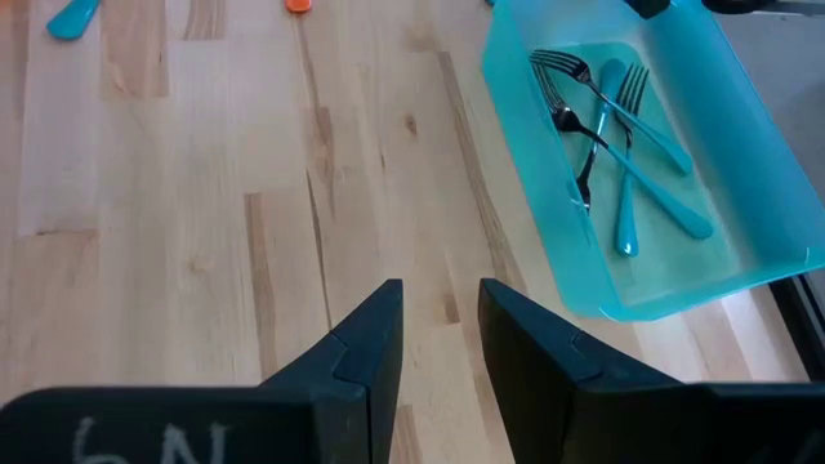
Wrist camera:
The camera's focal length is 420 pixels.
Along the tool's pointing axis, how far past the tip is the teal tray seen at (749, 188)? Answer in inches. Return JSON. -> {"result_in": 9.0}
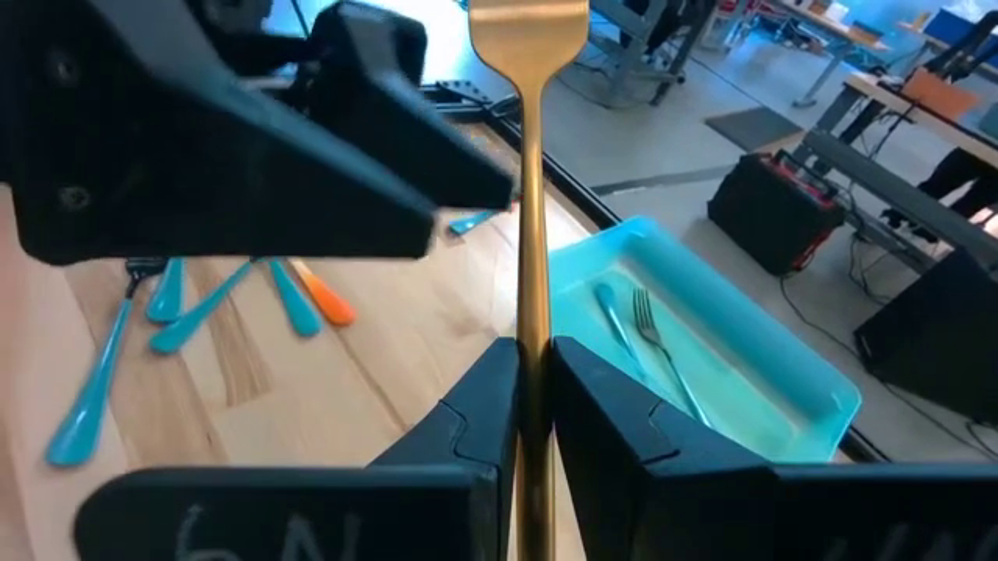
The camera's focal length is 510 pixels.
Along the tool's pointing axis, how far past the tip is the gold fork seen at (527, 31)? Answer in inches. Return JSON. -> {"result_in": 2.0}
